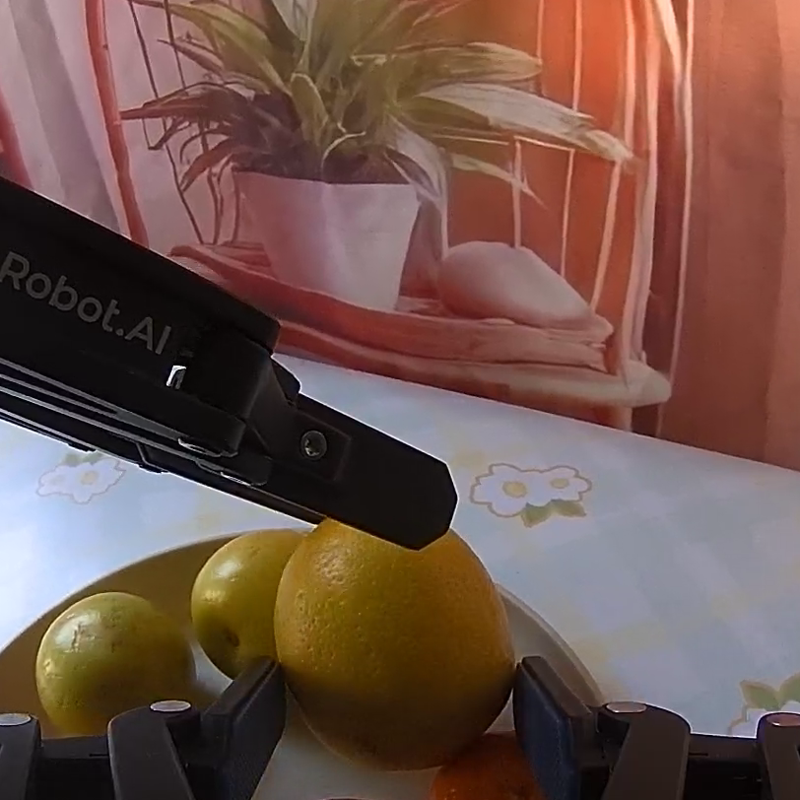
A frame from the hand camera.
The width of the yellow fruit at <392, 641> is 0.045 metres.
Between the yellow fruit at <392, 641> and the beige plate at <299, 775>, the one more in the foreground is the yellow fruit.
